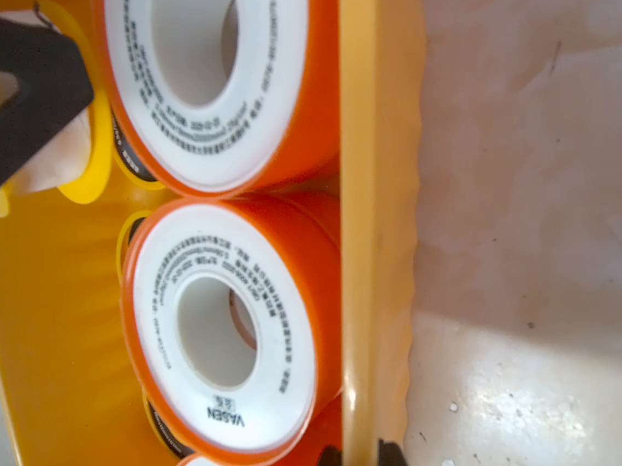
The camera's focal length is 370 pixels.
Work out whether the point at <354, 388> or the point at <525, 93> is the more distant one. Answer: the point at <525, 93>
Distance of the point at <412, 353> from the lens (centimetres)? Answer: roughly 12.8 cm
the point at <285, 216> or the point at <152, 325> nearer to camera Answer: the point at <285, 216>
I'd like to know which is nearer the camera: the point at <155, 405> or the point at <264, 275>. Answer: the point at <264, 275>
